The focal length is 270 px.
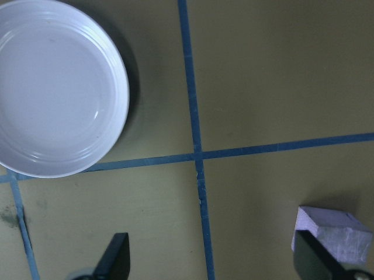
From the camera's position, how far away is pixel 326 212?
334mm

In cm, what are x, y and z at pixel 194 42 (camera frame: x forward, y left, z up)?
(31.5, -0.5, 11.2)

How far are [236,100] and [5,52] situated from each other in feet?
0.909

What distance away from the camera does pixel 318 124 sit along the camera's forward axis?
328 millimetres

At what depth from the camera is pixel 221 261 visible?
0.362 metres

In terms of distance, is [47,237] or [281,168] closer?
[281,168]

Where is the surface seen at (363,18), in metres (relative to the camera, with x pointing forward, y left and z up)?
(0.306, -0.198, 0.137)

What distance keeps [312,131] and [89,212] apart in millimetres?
302

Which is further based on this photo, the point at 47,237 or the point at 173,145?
the point at 47,237

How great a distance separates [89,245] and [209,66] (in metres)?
0.281

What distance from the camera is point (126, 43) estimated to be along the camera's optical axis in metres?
0.316

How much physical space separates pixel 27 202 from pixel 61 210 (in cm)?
4.6

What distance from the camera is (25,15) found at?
296 mm

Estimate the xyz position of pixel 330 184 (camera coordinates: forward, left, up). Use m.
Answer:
(0.340, -0.177, -0.059)

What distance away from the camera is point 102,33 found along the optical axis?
28.9cm

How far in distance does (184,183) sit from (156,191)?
39mm

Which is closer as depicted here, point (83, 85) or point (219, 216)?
point (83, 85)

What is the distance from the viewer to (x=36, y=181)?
0.347 meters

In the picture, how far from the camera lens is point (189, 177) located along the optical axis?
34.2cm

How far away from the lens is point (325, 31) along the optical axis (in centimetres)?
31.0

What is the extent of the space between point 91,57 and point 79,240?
9.31 inches
